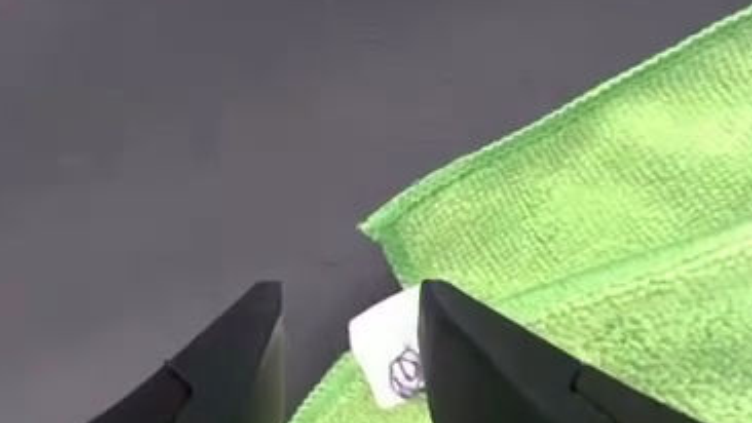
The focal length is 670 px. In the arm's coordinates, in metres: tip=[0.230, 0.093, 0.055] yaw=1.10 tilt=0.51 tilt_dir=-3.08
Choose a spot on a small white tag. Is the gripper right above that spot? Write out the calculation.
Small white tag: pixel (403, 385)
Going straight down, the gripper lands at: (401, 295)
Offset right in the picture ≈ 0.004 m
Offset up in the picture ≈ -0.017 m
Picture right, in the arm's axes = (cos(yaw), sin(yaw)) = (cos(1.10), sin(1.10)) = (0.454, 0.891)
Picture up, in the arm's axes = (-sin(yaw), cos(yaw)) = (-0.891, 0.454)
Move = offset right × picture right + offset up × picture up = 0.004 × (0.454, 0.891) + (-0.017) × (-0.891, 0.454) = (0.017, -0.004) m
New position = tip + move = (0.230, 0.093) + (0.017, -0.004) = (0.247, 0.089) m
Length of the move = √(0.017² + (-0.004)²) = 0.017 m
Lined up (within 0.02 m)? 0.017 < 0.02, so yes
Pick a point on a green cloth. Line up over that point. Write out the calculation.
Green cloth: pixel (695, 226)
Going straight down, the gripper lands at: (401, 295)
Offset right in the picture ≈ 0.066 m
Offset up in the picture ≈ 0.016 m
Picture right, in the arm's axes = (cos(yaw), sin(yaw)) = (cos(1.10), sin(1.10)) = (0.454, 0.891)
Picture up, in the arm's axes = (-sin(yaw), cos(yaw)) = (-0.891, 0.454)
Move = offset right × picture right + offset up × picture up = 0.066 × (0.454, 0.891) + 0.016 × (-0.891, 0.454) = (0.016, 0.066) m
New position = tip + move = (0.230, 0.093) + (0.016, 0.066) = (0.246, 0.159) m
Length of the move = √(0.016² + 0.066²) = 0.068 m
Lined up already (within 0.02 m)? 0.068 ≥ 0.02, so no
